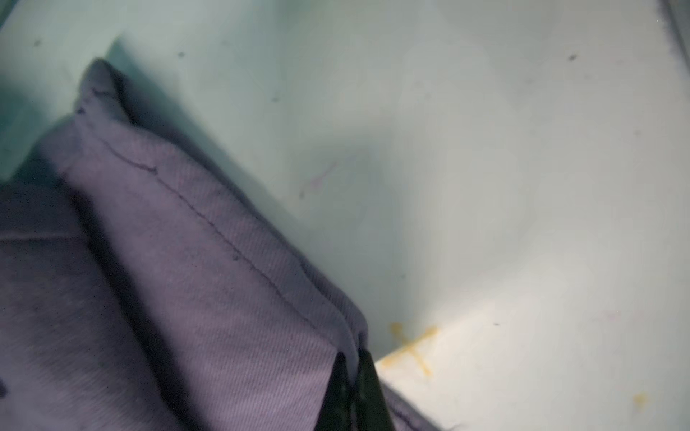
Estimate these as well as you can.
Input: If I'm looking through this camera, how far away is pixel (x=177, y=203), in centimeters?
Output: 9.0 cm
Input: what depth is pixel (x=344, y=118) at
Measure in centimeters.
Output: 8.3 cm
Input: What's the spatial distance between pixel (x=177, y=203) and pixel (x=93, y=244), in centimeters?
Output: 3.9 cm
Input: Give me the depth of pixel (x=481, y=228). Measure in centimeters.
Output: 8.9 cm
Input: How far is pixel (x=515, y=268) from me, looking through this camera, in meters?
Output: 0.092 m
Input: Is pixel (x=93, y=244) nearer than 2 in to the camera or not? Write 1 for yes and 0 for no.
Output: 0
